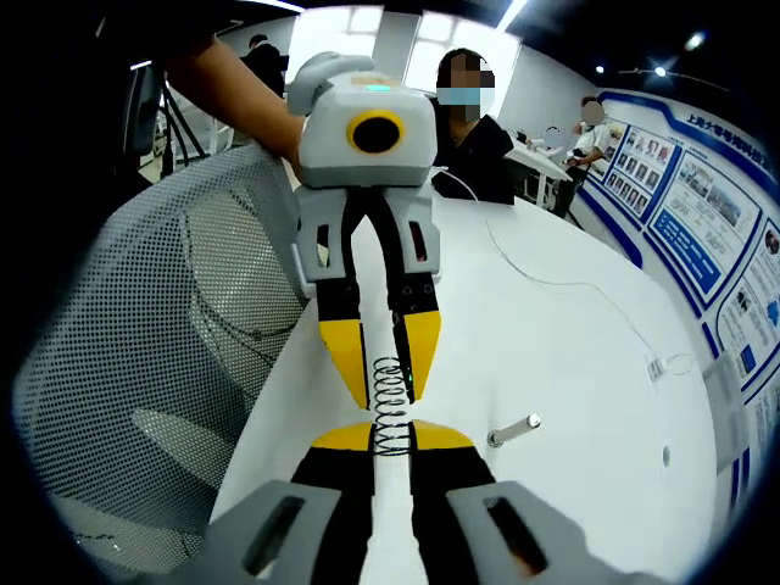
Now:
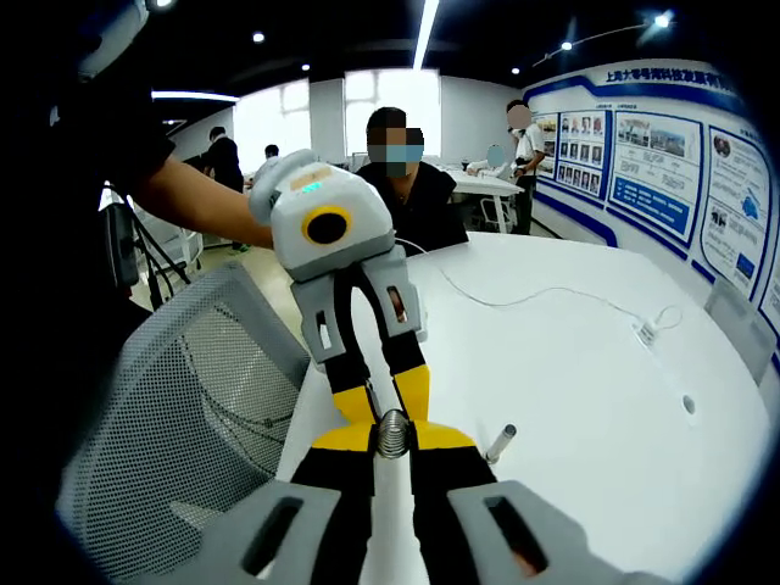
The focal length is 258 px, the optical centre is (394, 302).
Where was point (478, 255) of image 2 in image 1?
[522, 222]
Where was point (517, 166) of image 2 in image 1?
[573, 155]
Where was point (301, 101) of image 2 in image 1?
[370, 26]
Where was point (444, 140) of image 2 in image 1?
[505, 106]
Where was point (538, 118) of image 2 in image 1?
[607, 121]
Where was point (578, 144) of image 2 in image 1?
[637, 161]
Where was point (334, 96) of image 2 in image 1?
[406, 31]
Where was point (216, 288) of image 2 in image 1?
[239, 167]
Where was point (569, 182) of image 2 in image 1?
[616, 192]
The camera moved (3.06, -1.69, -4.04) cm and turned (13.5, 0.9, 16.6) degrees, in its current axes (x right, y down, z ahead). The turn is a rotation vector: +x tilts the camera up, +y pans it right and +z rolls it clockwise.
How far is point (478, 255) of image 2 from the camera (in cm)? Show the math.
Same point in image 1: (522, 222)
Lens distortion: too large to triangulate
Estimated depth ≈ 60.2 cm
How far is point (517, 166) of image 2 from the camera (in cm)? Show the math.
Same point in image 1: (573, 155)
Lens distortion: too large to triangulate
Estimated depth ≈ 205.5 cm
